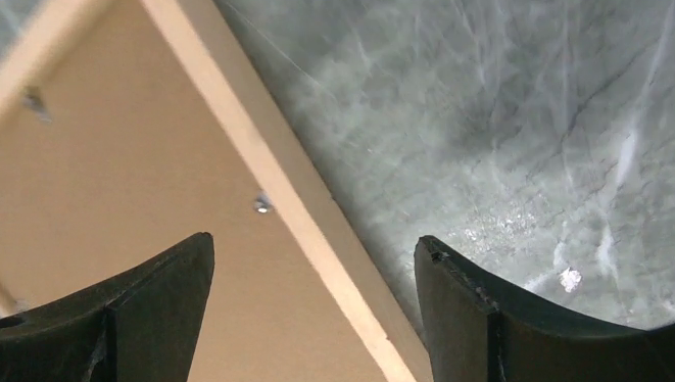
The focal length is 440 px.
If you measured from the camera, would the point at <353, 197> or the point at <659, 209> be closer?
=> The point at <659, 209>
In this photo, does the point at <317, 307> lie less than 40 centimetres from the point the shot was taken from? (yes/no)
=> Yes
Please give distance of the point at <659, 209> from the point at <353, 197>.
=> Around 11.2 centimetres
